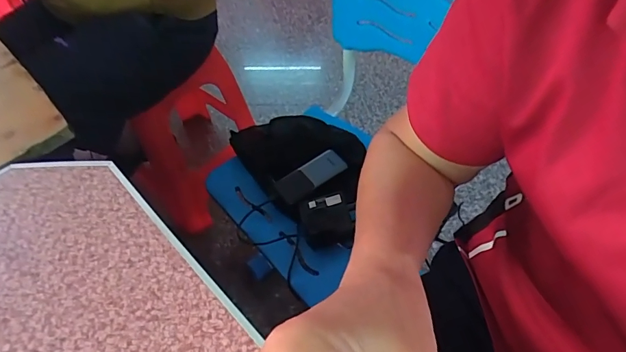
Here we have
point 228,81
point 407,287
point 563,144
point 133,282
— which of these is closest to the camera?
point 407,287

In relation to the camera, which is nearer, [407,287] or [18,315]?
[407,287]

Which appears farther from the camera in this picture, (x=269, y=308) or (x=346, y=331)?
(x=269, y=308)

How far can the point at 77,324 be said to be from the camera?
0.289 metres

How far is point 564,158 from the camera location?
9.40 inches

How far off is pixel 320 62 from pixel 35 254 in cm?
138.2

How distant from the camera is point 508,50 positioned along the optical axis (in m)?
0.235

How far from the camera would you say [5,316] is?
29.7cm

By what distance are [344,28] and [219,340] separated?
60.9 cm

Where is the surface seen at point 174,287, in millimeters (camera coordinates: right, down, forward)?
(-99, 81, 300)

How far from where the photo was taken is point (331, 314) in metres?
0.166

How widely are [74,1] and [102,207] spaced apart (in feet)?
2.073

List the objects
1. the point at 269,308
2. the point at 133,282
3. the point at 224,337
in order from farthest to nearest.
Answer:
the point at 269,308 → the point at 133,282 → the point at 224,337

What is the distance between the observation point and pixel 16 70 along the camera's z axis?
488 millimetres

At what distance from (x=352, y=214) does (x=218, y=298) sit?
42.4 cm

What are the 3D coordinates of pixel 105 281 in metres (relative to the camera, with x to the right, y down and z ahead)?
(-0.154, 0.078, 0.308)

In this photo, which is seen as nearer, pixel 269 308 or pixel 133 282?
pixel 133 282

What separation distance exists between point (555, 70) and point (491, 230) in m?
0.268

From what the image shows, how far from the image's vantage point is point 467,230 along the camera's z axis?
1.691 feet

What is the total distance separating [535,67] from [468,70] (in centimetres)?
4.7

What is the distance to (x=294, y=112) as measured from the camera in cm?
151.7

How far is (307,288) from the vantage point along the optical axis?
26.26 inches

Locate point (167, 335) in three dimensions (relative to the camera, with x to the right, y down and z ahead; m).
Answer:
(-0.098, 0.107, 0.279)
